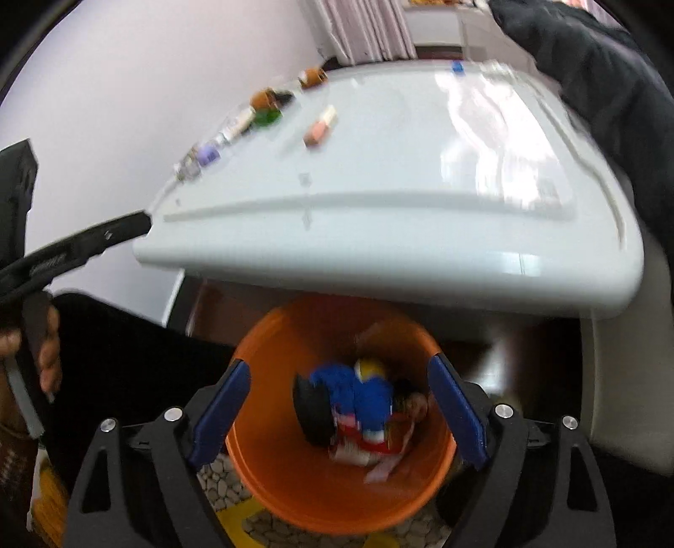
Input: Depth ordering question: the surface at (352, 109) in front of the white table @ (379, 236) relative to the camera?
Output: Nope.
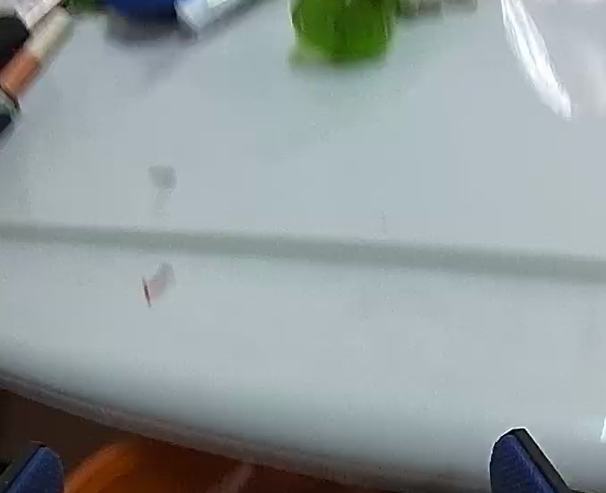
Input: Depth ordering question: the surface at (192, 164) in front of the surface at (295, 216) relative to the camera?
Output: Nope.
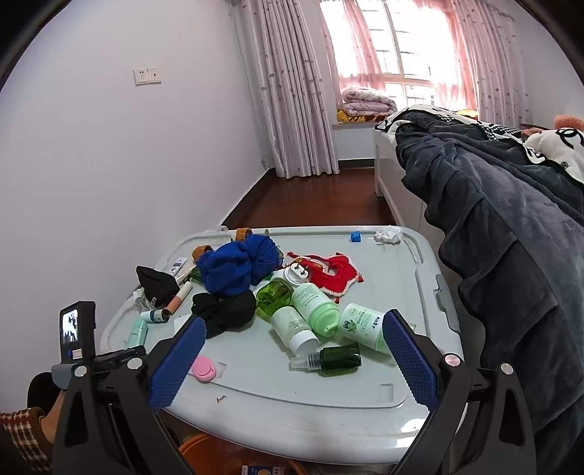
Input: Depth ordering question: the surface at (321, 190) in front of the surface at (330, 392) relative to the camera?
Output: Nope.
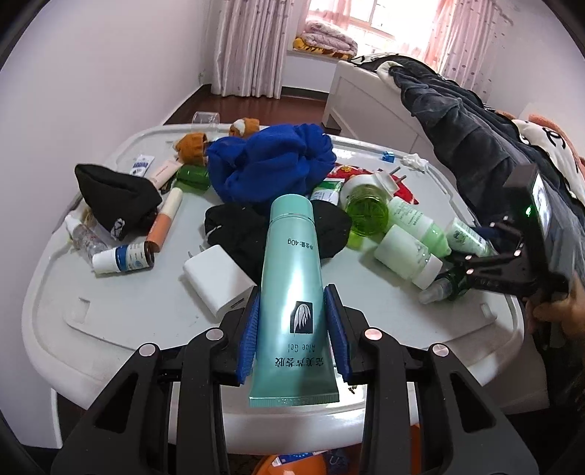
Input: Depth ordering question: the surface at (351, 355) in front of the tube @ (292, 293) relative to the camera?
Output: Yep.
